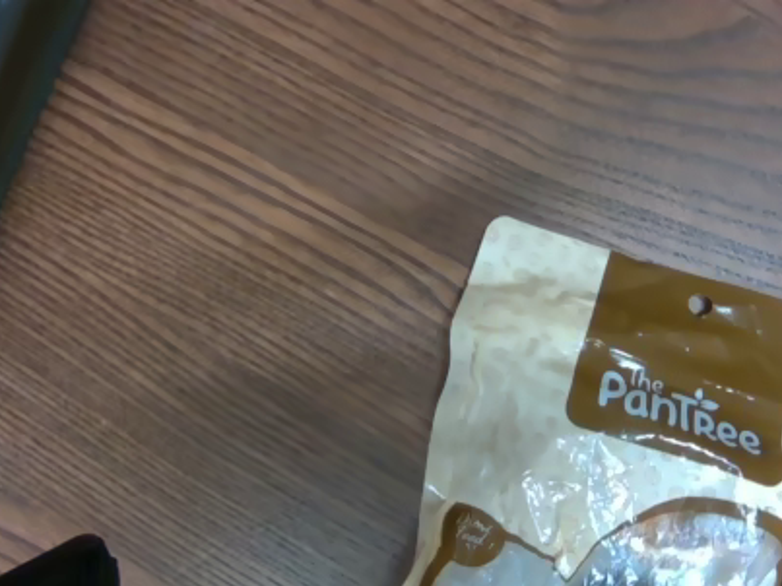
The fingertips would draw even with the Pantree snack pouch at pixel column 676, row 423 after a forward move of 0.10 m.
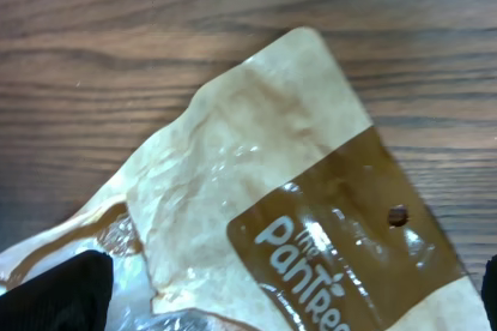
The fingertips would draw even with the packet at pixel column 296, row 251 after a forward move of 0.05 m.
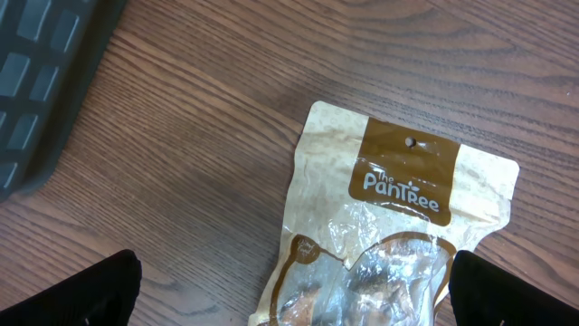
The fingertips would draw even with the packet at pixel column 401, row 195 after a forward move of 0.10 m.
